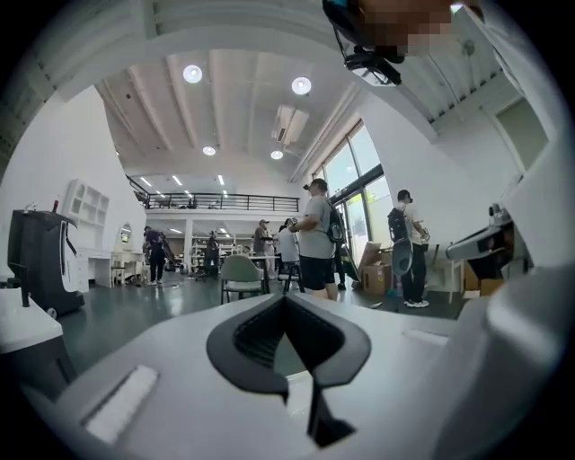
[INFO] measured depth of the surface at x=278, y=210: 23.4 feet
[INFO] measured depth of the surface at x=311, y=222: 4.4 feet
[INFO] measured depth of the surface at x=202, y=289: 8.8 feet
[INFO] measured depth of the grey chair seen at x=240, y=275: 4.4 feet
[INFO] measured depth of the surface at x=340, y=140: 14.3 feet
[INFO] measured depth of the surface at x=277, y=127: 14.7 feet
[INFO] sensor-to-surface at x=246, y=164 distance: 22.2 feet
